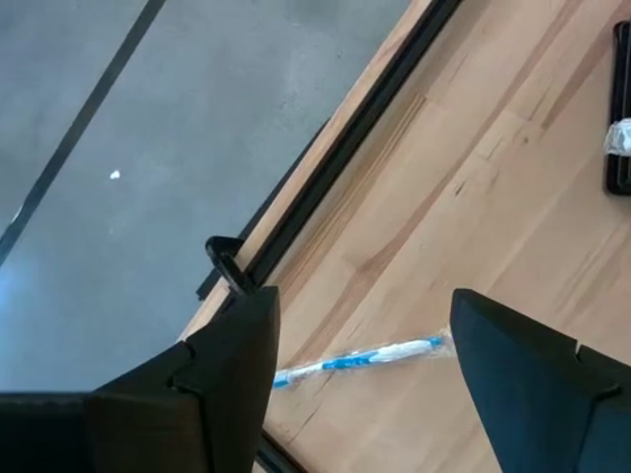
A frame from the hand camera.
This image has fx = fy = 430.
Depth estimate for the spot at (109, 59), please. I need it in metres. 1.759 meters
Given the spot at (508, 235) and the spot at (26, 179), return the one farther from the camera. the spot at (26, 179)
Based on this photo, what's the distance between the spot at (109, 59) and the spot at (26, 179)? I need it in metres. 0.626 meters
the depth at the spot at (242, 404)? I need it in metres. 0.077 meters
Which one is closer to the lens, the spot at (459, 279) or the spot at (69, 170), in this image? the spot at (459, 279)
